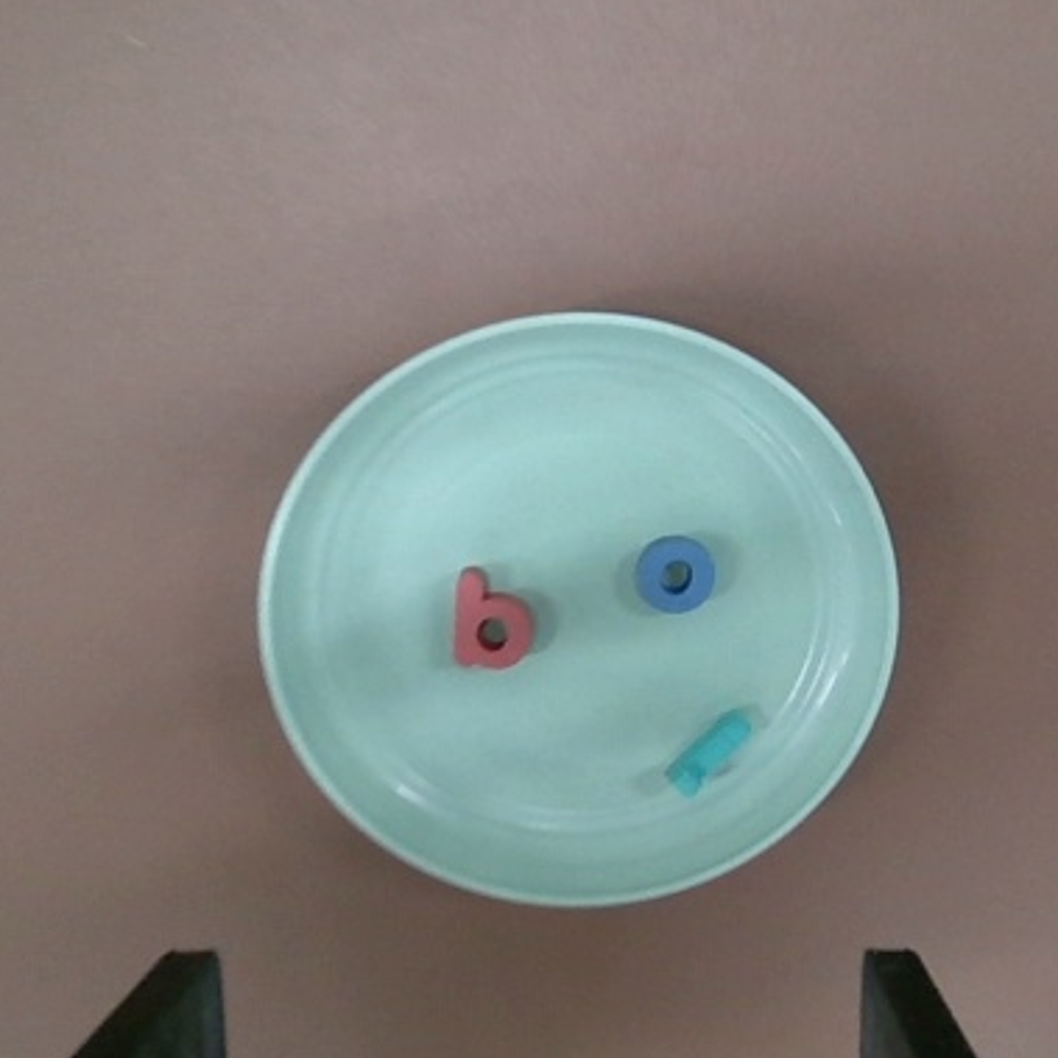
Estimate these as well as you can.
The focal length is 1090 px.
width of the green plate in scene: 19.7 centimeters
